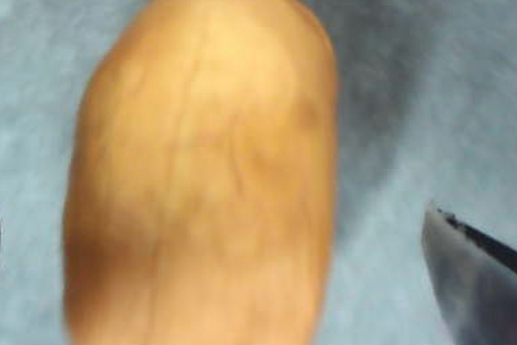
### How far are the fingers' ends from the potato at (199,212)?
Approximately 29 mm.

